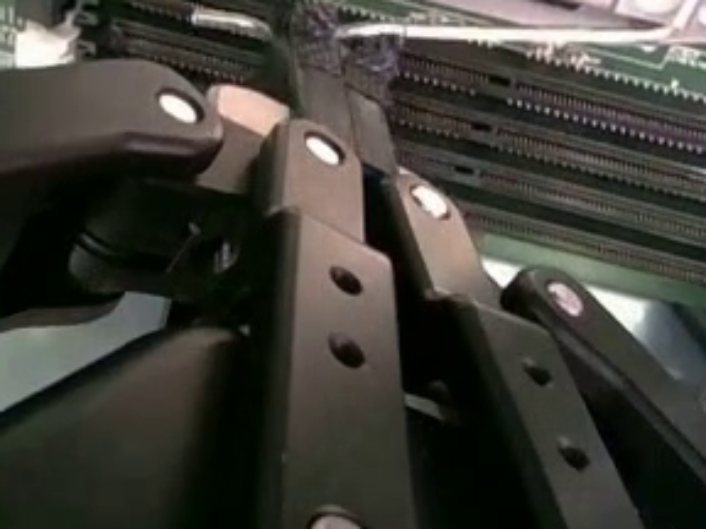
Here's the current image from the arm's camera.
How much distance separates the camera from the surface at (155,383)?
80 mm.
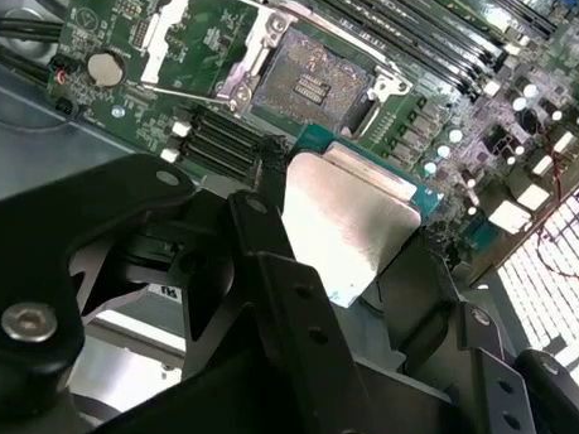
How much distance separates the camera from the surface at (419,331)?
128 mm.
